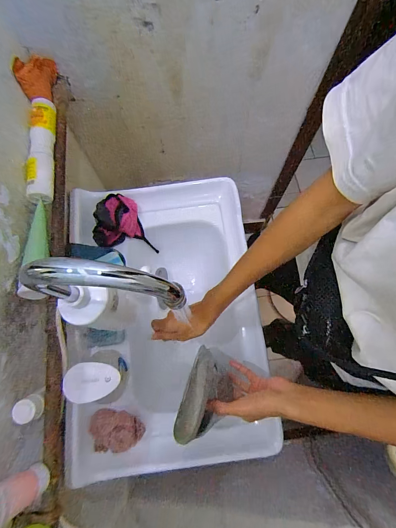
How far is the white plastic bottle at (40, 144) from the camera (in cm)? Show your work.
Opposite edges: (42, 97), (38, 200)
Actual span ≈ 18.6 cm
Apparent span = √((42 − 38)² + (200 − 97)²) = 103 px
Focal length ≈ 270 px
Distance = focal length × actual span / apparent span = 270 × 18.6 / 103 = 48.8 cm
